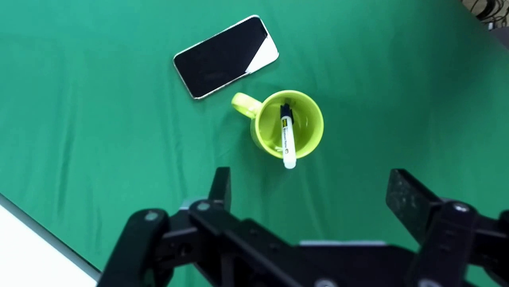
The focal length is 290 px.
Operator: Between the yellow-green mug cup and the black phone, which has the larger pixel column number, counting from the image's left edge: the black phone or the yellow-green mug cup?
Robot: the yellow-green mug cup
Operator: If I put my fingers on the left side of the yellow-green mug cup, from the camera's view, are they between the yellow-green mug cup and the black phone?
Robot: yes
